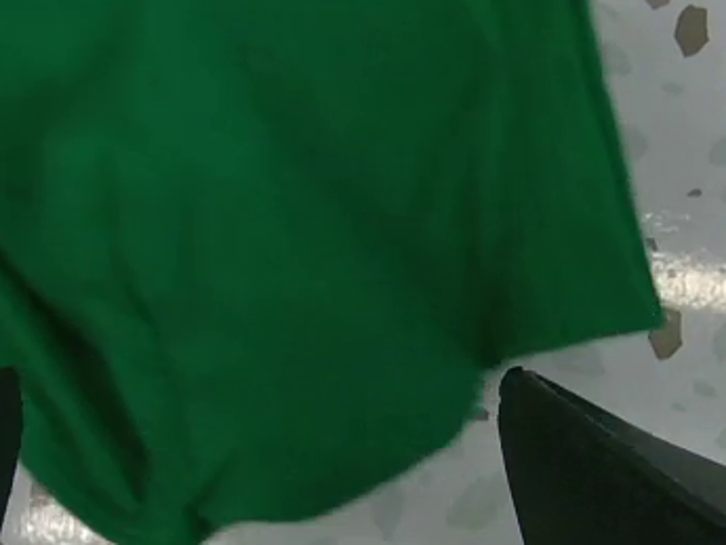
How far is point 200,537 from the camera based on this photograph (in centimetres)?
33.8

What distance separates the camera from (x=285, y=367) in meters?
0.34

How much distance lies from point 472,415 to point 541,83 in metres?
0.14

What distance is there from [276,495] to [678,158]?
0.21 meters

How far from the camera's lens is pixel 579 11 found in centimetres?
34.6

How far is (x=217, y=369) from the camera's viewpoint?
33.6cm

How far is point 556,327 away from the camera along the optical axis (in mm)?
334

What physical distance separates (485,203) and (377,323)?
0.212ft

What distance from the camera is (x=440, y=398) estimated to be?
1.098 ft

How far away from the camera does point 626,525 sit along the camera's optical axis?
4.03 inches

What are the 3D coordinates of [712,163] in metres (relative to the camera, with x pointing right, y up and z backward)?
(0.133, 0.042, -0.334)

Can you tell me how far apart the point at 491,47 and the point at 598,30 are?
43 mm

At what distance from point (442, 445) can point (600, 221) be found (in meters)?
0.11

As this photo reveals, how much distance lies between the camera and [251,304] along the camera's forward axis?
33.4 centimetres

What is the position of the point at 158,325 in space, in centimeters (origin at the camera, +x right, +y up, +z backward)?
(-8.5, -2.2, -33.9)

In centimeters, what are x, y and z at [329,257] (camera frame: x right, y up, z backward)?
(-1.4, 0.6, -33.5)

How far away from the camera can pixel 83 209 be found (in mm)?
338
